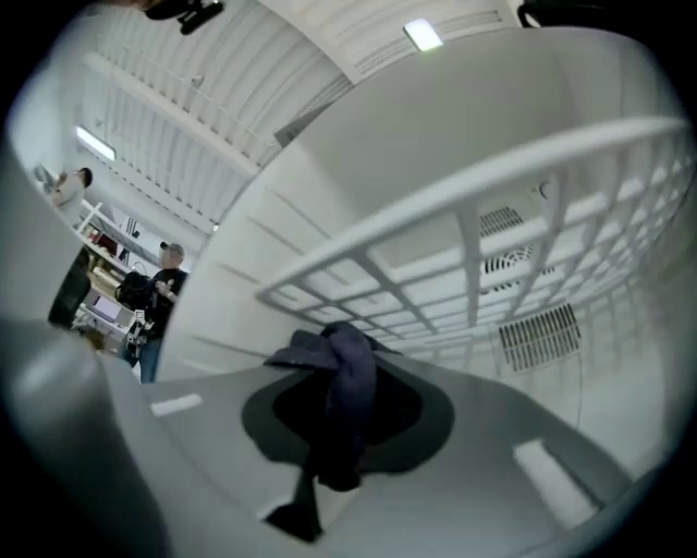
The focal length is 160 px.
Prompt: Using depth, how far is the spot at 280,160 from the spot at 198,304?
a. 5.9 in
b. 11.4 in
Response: a

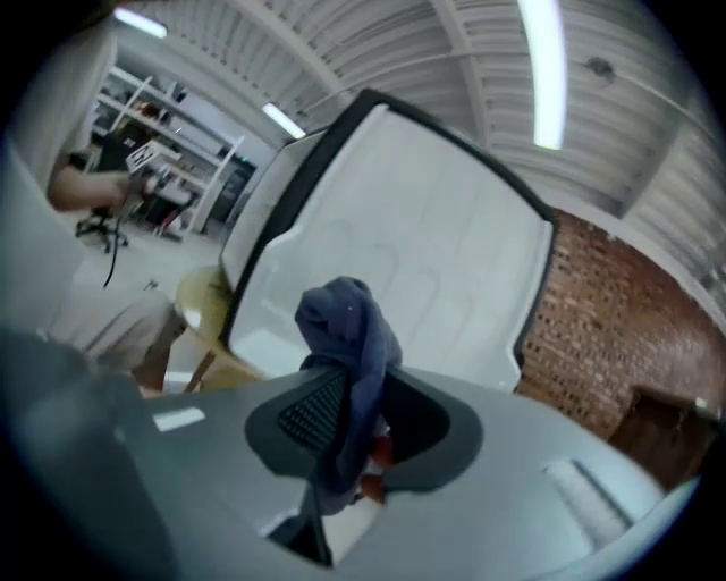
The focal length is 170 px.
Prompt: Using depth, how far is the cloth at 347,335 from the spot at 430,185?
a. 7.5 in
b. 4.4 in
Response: a

